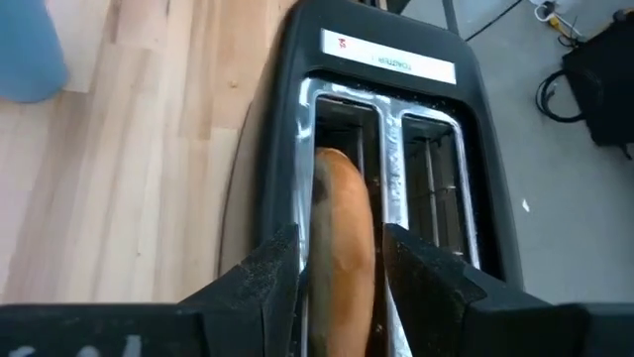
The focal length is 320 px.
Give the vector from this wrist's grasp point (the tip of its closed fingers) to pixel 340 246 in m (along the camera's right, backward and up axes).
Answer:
(0.000, -0.014, -0.007)

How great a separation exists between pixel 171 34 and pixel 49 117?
127mm

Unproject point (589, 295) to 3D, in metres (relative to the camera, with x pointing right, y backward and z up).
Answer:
(1.356, -1.554, -0.561)

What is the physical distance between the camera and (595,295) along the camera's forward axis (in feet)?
5.144

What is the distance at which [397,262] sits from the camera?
9.1cm

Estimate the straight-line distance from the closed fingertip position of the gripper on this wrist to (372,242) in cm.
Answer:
2.6

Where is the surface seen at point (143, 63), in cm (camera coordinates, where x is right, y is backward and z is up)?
(-15.2, -28.3, 10.4)

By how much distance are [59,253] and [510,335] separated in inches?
10.86

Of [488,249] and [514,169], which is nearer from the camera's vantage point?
[488,249]

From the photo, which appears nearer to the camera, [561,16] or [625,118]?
[625,118]

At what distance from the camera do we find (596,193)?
1.787 m

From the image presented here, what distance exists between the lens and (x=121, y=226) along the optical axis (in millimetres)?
241

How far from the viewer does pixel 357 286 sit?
0.395 ft

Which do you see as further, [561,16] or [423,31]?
[561,16]

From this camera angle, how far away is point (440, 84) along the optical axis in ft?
0.542

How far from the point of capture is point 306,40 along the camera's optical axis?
5.71 inches

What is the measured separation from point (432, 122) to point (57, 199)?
0.263 metres

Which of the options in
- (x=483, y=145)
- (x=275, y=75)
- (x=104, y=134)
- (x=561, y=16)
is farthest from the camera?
(x=561, y=16)

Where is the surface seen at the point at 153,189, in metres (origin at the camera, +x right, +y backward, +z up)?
(-0.129, -0.256, -0.007)

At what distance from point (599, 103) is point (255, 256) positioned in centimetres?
238.0

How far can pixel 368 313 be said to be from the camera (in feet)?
0.398

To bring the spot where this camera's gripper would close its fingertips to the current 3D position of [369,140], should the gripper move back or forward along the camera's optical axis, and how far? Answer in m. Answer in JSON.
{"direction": "forward", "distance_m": 0.047}

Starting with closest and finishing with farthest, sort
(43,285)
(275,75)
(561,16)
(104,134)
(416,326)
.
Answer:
1. (416,326)
2. (275,75)
3. (43,285)
4. (104,134)
5. (561,16)

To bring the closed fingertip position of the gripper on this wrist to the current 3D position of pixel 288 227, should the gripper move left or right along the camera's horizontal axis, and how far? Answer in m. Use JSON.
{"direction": "left", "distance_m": 0.018}

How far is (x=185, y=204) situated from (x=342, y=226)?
0.583 feet

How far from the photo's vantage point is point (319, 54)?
145mm

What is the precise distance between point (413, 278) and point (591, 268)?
2.114 meters
